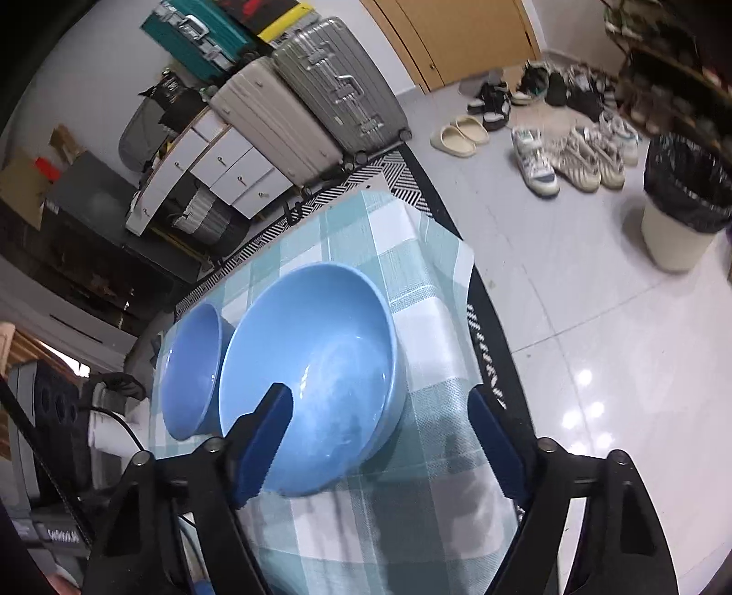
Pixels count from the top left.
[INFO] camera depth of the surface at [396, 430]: 21.7 centimeters
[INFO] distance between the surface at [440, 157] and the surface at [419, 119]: 44.4 centimeters
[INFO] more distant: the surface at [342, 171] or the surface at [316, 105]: The surface at [342, 171]
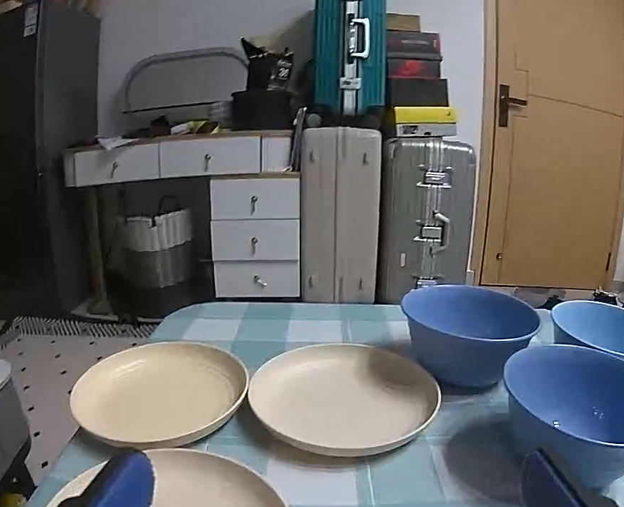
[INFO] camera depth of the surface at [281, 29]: 192.1 centimeters
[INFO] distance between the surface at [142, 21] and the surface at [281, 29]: 71.7 centimeters
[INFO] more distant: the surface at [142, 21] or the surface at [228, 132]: The surface at [142, 21]
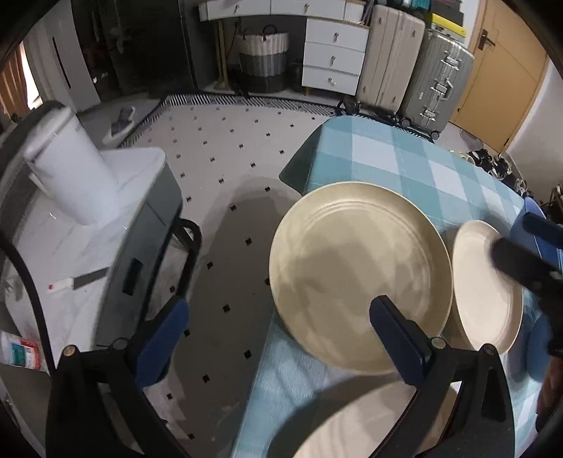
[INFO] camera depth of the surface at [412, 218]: 21.7 centimeters
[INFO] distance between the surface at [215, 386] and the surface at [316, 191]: 58.9 centimeters
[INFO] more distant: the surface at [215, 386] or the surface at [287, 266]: The surface at [215, 386]
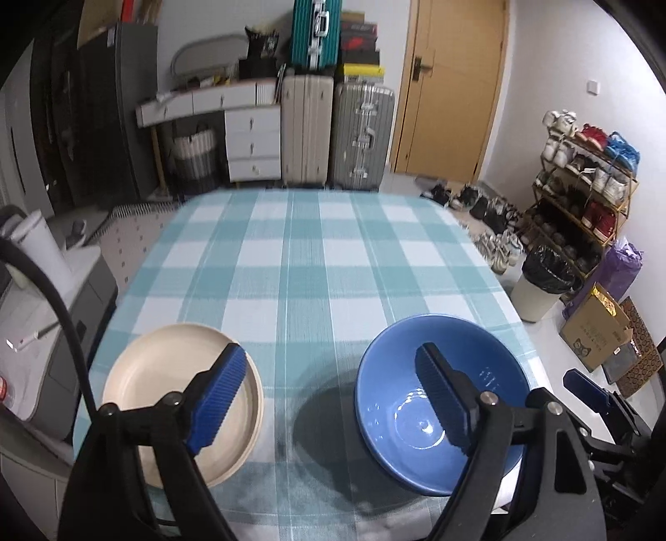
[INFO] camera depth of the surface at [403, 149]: 190.4 centimeters
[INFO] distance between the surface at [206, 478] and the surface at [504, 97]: 277.2 centimeters
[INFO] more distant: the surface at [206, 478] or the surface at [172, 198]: The surface at [172, 198]
